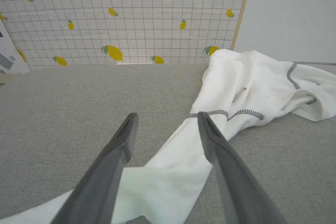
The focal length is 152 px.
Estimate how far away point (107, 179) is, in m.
0.064
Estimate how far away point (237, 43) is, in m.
1.030
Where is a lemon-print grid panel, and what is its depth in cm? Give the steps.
Position in the image: (113, 31)
Edge pixels: (9, 35), (236, 35)
Span in the image = 236 − 9 = 227 px
Real span ≈ 127.3 cm
Depth = focal length × real span / span in the image = 152 × 127.3 / 227 = 85.2 cm
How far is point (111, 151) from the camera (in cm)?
7.5
